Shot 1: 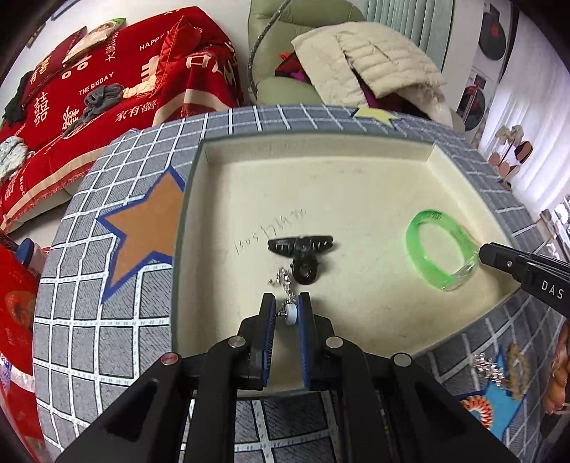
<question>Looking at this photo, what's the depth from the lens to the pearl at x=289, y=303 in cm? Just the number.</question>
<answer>12.7</answer>
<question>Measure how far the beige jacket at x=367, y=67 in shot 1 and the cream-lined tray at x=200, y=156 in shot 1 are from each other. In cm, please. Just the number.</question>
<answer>56.1</answer>
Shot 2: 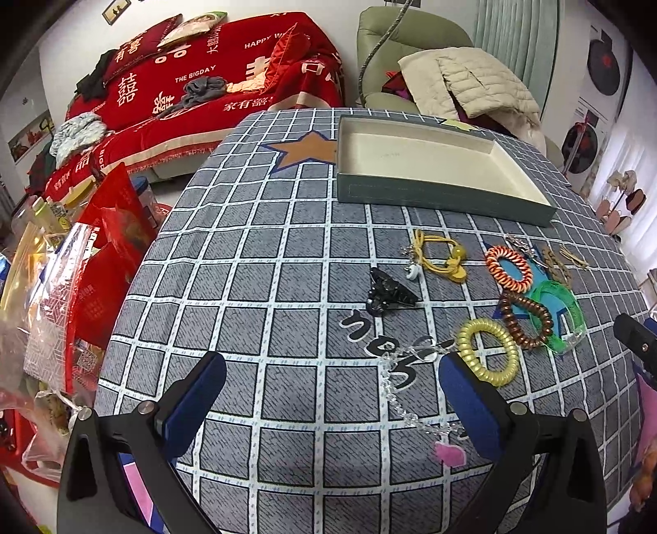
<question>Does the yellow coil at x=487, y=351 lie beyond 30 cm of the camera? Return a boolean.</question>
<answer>False</answer>
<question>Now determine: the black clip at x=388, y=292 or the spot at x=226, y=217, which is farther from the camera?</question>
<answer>spot at x=226, y=217</answer>
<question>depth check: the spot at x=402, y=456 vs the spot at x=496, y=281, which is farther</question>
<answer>spot at x=496, y=281</answer>
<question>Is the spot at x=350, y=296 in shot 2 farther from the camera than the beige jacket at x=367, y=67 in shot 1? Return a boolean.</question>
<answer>False</answer>
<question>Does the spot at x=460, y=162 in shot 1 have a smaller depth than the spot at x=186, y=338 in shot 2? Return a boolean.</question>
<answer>False</answer>
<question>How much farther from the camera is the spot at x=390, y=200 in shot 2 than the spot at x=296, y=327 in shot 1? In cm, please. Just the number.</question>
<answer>12.6</answer>
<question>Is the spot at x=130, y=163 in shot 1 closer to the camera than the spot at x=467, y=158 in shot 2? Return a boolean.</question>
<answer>True</answer>
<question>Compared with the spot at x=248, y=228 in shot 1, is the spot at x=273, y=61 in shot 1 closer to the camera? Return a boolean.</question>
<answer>False</answer>
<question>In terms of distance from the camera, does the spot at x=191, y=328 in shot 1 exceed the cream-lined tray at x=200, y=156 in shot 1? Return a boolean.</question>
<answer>False</answer>
